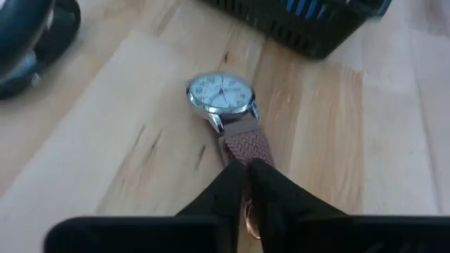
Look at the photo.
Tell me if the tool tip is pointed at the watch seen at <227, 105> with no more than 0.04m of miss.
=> yes
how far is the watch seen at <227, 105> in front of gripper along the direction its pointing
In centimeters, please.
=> 2.1cm
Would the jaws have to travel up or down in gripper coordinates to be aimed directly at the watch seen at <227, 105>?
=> up
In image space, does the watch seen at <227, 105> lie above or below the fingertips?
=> above
